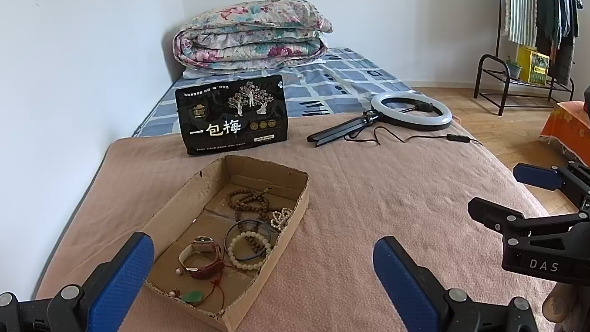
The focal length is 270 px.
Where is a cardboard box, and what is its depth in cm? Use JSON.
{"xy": [286, 234], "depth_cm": 34.2}
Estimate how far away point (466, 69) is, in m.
1.665
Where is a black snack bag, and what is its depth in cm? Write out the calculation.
Position in the image: (234, 121)
Edge pixels: (178, 123), (286, 107)
Size in pixels = √((286 − 178)² + (123 − 107)²) = 109 px
Real size ≈ 23.7 cm
Depth = focal length × real size ÷ size in pixels = 270 × 23.7 ÷ 109 = 58.7 cm
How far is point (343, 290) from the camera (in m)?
0.296
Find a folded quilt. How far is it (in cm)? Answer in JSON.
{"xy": [249, 34], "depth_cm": 113.0}
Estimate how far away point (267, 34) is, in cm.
113.1
